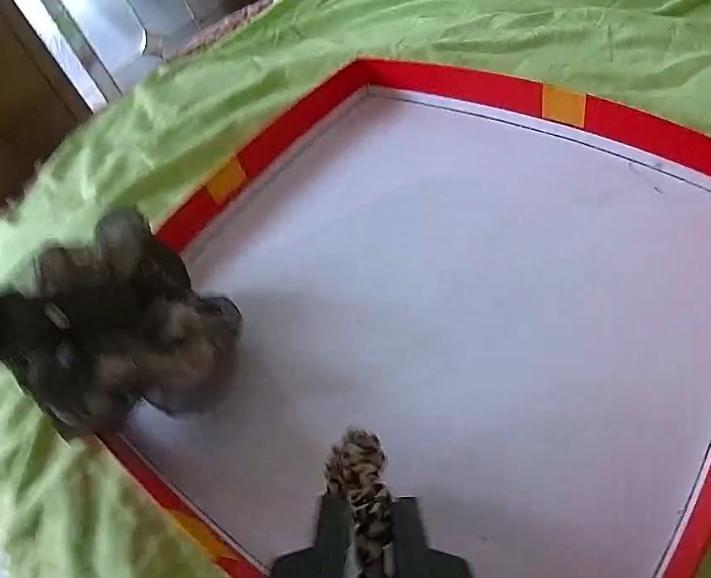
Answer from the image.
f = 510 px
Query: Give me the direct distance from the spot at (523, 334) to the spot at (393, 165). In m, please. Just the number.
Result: 0.127
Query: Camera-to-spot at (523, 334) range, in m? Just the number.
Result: 0.184
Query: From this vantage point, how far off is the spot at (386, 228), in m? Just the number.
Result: 0.240
